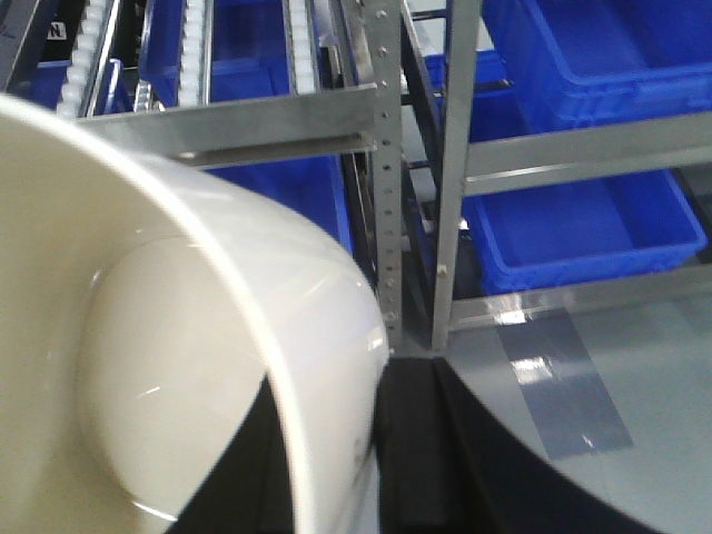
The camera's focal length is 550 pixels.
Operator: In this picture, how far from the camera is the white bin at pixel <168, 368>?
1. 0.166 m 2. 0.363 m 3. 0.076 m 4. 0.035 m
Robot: 1. 0.166 m
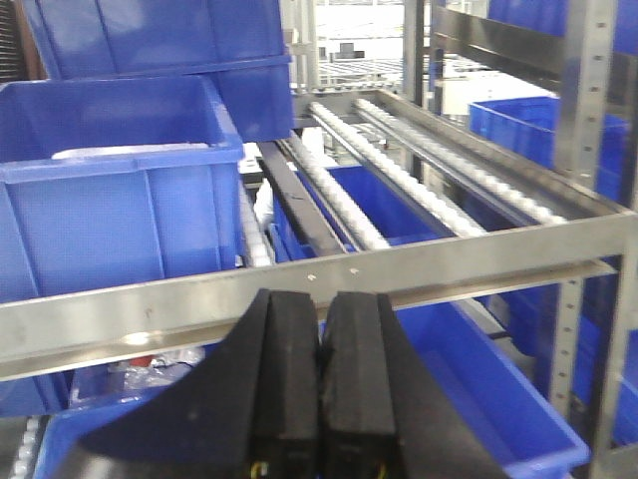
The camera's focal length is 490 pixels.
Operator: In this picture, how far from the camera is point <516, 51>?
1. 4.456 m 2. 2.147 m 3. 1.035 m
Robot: 3. 1.035 m
